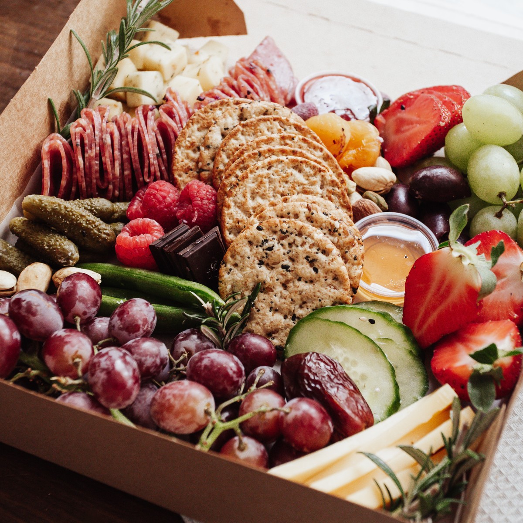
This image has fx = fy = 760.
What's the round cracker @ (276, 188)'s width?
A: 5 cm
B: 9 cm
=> A
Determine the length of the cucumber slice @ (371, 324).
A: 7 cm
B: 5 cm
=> B
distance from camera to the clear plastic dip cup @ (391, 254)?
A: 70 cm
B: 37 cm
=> B
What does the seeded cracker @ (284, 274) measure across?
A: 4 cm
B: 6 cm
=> B
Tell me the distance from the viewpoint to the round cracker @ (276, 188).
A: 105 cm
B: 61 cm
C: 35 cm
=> C
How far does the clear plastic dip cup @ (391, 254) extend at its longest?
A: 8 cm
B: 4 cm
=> B
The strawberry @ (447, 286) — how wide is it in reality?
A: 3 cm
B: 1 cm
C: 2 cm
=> A
